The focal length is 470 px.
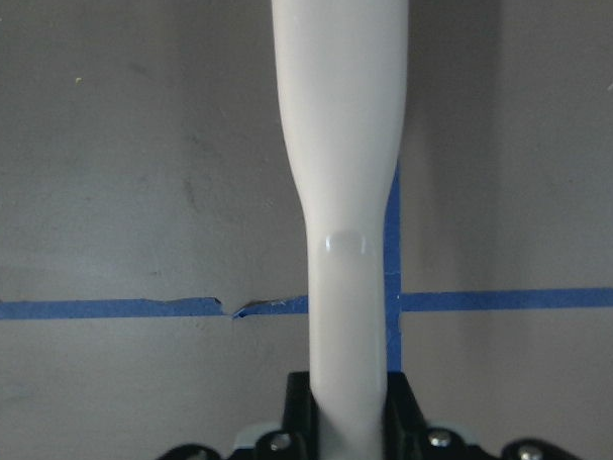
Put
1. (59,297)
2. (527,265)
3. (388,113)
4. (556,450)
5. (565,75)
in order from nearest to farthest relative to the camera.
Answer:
(556,450) < (388,113) < (565,75) < (527,265) < (59,297)

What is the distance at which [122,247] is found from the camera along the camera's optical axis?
23.1cm

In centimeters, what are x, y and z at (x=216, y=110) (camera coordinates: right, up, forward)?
(-4.0, 5.3, 20.9)

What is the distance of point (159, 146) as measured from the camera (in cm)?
21.6

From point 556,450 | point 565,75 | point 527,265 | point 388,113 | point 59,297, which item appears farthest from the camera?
point 59,297

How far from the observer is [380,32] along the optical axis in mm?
136

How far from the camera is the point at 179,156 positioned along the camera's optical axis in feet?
0.71

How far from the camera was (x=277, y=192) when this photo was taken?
21.7 cm

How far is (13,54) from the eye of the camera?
21.0 cm

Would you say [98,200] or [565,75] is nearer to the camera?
[565,75]

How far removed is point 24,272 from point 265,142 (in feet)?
0.46

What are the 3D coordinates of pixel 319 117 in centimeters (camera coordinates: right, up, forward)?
(0.4, 3.3, 13.8)

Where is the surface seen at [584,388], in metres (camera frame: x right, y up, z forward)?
(0.139, -0.079, 0.231)

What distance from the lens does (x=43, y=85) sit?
21.3 centimetres

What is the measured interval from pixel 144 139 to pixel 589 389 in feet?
0.81

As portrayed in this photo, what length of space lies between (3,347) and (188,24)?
0.638ft

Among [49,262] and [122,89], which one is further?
[49,262]

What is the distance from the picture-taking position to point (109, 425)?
0.853 ft

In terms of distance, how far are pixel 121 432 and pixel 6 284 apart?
101 mm

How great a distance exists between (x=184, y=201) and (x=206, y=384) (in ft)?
0.32

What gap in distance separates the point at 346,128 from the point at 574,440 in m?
0.21

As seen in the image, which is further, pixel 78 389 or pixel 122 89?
pixel 78 389

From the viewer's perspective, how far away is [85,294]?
0.785ft
